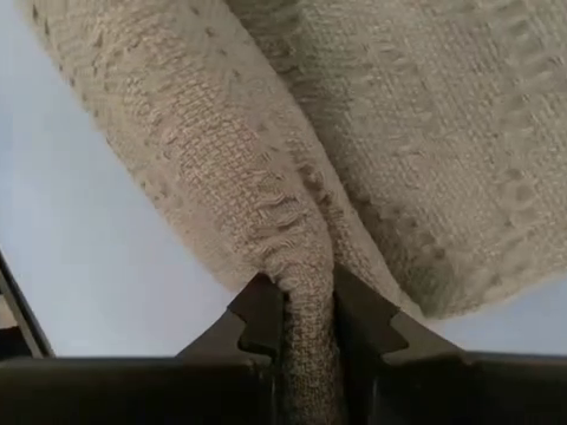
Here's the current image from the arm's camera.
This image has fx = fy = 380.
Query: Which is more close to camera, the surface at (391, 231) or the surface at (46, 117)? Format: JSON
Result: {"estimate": "surface at (391, 231)"}
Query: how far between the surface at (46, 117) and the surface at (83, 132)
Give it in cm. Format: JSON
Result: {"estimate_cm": 2.2}
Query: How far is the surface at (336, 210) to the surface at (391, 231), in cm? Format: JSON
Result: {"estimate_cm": 3.6}
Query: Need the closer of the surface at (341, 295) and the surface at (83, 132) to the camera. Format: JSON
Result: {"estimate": "surface at (341, 295)"}
